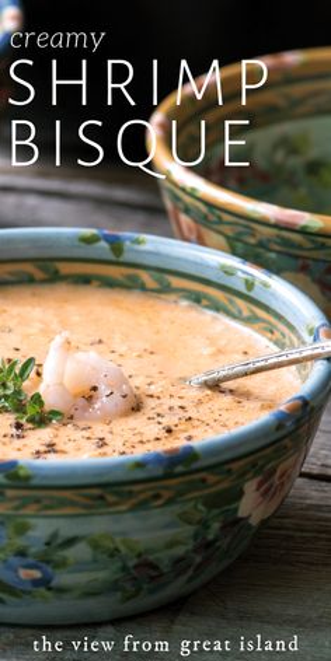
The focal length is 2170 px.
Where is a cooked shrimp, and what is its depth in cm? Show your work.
Pixel: (84, 384)
Edge pixels: (45, 360), (131, 409)
Span in pixels = sqrt((131 - 45)^2 + (409 - 360)^2) = 99 px
True span ≈ 3.6 cm
Depth = focal length * true span / span in pixels = 2170 * 3.6 / 99 = 78.9 cm
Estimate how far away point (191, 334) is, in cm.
86.5
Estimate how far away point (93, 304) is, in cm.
88.9
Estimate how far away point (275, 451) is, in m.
0.738
